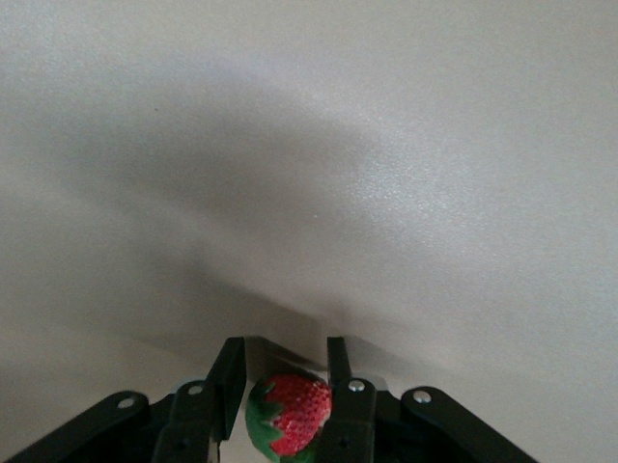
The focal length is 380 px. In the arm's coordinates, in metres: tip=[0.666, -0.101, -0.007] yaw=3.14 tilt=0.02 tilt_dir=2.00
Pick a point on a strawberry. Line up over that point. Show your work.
Strawberry: pixel (290, 415)
Spot straight below the gripper: (286, 368)
Offset right in the picture ≈ 0.002 m
Offset up in the picture ≈ -0.006 m
Picture right, in the arm's axes = (cos(yaw), sin(yaw)) = (cos(3.14), sin(3.14)) = (-1.000, 0.002)
Picture up, in the arm's axes = (-sin(yaw), cos(yaw)) = (-0.002, -1.000)
Move = offset right × picture right + offset up × picture up = 0.002 × (-1.000, 0.002) + (-0.006) × (-0.002, -1.000) = (-0.002, 0.006) m
Goal = tip + move = (0.666, -0.101) + (-0.002, 0.006) = (0.664, -0.095) m
Length of the move = √((-0.002)² + 0.006²) = 0.006 m
Lined up before the move (within 0.02 m)? 0.006 < 0.02, so yes
